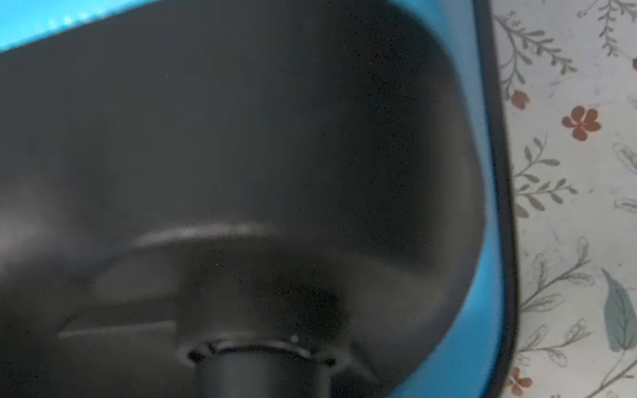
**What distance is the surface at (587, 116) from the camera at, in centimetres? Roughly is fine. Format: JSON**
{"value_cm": 29}

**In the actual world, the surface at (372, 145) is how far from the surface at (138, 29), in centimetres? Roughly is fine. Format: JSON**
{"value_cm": 3}

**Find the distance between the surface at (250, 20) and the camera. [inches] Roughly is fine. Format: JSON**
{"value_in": 2}

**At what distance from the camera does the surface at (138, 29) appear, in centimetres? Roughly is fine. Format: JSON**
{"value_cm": 6}

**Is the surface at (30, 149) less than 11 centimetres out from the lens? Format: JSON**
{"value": true}

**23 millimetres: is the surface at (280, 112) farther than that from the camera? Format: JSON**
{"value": true}

